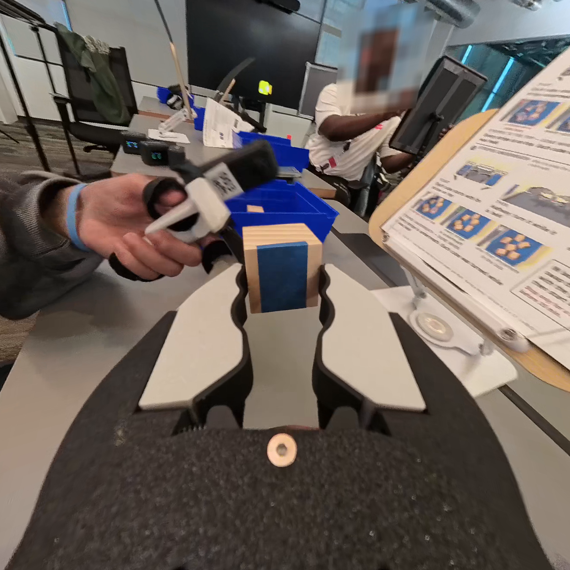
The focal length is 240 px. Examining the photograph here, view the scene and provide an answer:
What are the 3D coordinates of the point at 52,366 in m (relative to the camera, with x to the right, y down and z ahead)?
(-0.249, 0.087, 0.256)

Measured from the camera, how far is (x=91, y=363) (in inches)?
10.54

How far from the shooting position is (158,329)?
84mm

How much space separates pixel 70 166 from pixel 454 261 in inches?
139.56

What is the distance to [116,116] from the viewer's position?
2.046 meters

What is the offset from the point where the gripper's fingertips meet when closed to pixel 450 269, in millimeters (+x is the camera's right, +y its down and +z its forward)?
(210, -11, 159)

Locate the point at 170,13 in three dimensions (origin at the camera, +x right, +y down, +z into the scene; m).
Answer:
(-1.612, -3.824, 3.368)

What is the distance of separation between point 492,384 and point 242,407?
14.24 inches

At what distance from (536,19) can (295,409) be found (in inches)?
252.49

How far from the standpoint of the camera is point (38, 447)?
0.668ft

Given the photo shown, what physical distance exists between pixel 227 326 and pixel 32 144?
4399 mm

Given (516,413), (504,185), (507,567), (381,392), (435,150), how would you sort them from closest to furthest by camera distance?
(507,567) < (381,392) < (504,185) < (516,413) < (435,150)

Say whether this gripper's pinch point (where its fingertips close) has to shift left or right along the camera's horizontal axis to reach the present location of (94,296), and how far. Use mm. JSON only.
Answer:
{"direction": "left", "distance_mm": 272}

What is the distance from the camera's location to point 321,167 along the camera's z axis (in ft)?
4.648

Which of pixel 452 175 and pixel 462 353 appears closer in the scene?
pixel 452 175

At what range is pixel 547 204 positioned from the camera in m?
0.259

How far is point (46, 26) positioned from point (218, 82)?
5.936ft

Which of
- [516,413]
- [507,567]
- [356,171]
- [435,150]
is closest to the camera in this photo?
[507,567]

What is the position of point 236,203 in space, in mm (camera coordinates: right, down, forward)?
(-123, -209, 612)

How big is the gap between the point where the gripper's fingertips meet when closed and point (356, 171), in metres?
1.495

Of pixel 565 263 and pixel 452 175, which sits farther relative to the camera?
pixel 452 175

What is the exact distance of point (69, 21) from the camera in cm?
323.9

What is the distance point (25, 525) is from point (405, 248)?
45.3cm

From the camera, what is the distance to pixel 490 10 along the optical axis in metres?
3.993

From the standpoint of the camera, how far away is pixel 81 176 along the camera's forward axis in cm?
225.2

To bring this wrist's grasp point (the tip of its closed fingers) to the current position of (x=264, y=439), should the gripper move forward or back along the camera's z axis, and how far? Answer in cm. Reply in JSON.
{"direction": "back", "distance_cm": 9.3}

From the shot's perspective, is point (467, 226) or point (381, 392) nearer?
point (381, 392)
